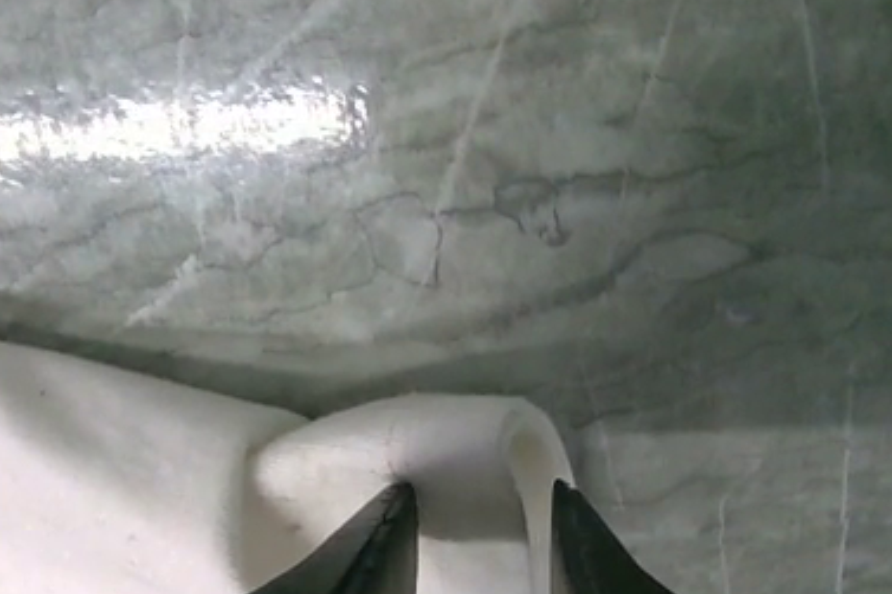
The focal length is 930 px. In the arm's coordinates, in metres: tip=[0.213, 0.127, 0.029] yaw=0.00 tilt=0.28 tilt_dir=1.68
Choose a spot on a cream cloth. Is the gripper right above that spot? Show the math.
Cream cloth: pixel (17, 517)
Going straight down, the gripper lands at: (483, 476)
Gap right in the picture ≈ -0.086 m
Gap up in the picture ≈ -0.013 m
Picture right, in the arm's axes = (cos(yaw), sin(yaw)) = (cos(0.00), sin(0.00)) = (1.000, 0.000)
Picture up, in the arm's axes = (-sin(yaw), cos(yaw)) = (0.000, 1.000)
Move = gap right × picture right + gap up × picture up = -0.086 × (1.000, 0.000) + (-0.013) × (0.000, 1.000) = (-0.086, -0.013) m
Goal = tip + move = (0.213, 0.127) + (-0.086, -0.013) = (0.127, 0.114) m
Length of the move = √((-0.086)² + (-0.013)²) = 0.087 m
Lined up (within 0.02 m)? 0.087 ≥ 0.02, so no
